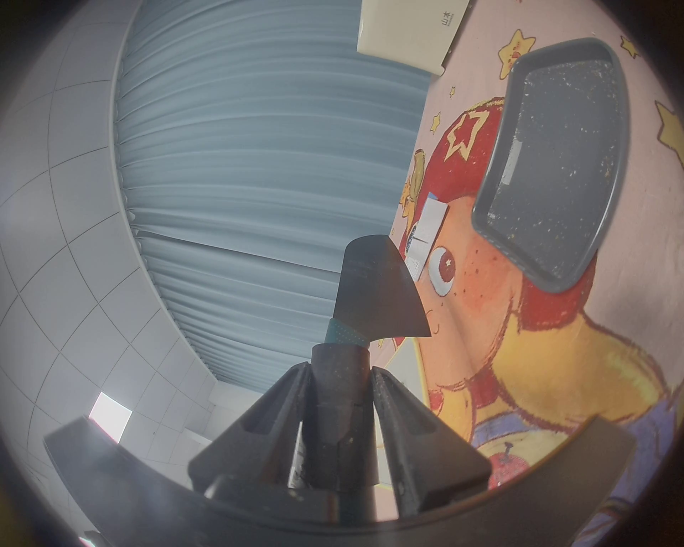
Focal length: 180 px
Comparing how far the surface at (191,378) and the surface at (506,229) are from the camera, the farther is the surface at (191,378).
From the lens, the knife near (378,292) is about 12.1cm away.
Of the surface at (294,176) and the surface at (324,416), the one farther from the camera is the surface at (294,176).
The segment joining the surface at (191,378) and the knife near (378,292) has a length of 351.9cm.
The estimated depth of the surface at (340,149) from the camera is 77.7cm.
